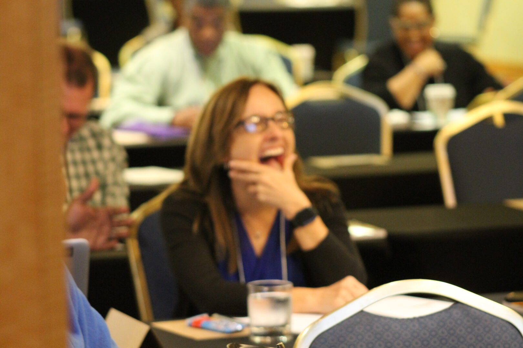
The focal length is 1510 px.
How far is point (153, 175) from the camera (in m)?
5.992
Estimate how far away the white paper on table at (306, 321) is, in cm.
298.8
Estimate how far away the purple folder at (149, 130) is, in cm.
725.4
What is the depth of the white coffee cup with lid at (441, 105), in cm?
814.8
